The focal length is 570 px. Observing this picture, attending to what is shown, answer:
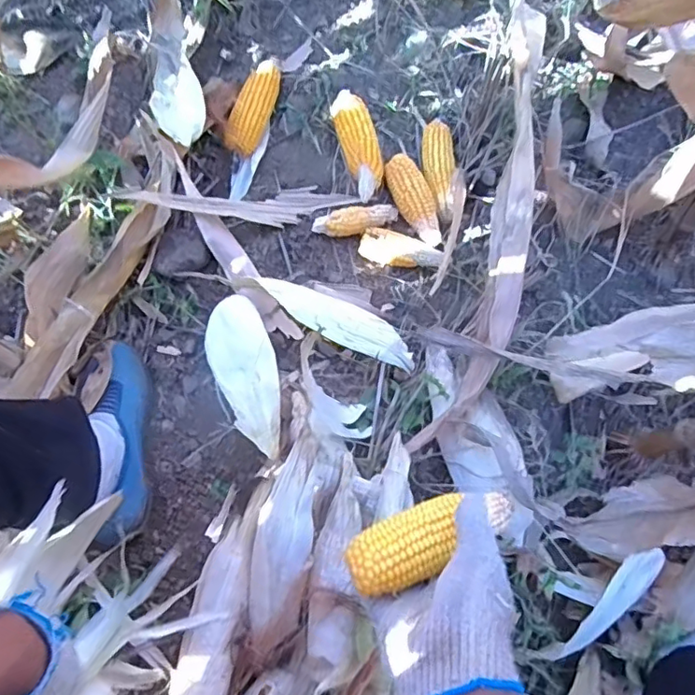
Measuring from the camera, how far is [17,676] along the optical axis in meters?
0.365

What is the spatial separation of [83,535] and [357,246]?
0.468 meters

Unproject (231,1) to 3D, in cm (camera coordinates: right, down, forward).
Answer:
(-18.7, -55.7, 91.4)

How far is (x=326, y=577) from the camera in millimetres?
556

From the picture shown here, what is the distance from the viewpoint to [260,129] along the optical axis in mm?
840

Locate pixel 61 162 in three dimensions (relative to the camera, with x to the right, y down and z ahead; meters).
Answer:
(-0.319, -0.207, 0.633)

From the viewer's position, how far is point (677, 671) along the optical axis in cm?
51.8

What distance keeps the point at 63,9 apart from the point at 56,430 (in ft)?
2.708

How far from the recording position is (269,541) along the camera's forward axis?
1.812 feet

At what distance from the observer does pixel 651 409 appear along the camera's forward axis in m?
0.756

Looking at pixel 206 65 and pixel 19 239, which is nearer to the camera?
pixel 19 239

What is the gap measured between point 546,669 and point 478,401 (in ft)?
0.985

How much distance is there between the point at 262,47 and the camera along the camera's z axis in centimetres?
94.6

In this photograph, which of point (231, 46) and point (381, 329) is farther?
point (231, 46)

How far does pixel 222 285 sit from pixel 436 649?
0.535m

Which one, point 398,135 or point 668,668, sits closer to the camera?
point 668,668

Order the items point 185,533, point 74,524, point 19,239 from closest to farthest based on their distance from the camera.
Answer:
1. point 74,524
2. point 185,533
3. point 19,239

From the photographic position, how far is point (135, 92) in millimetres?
896

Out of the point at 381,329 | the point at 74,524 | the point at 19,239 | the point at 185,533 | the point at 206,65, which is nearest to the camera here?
the point at 74,524

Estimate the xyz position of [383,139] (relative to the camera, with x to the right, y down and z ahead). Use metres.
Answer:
(0.052, -0.298, 0.815)

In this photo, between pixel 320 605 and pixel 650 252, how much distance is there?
64.7cm

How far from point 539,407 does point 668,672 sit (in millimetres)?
292

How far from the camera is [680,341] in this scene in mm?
456
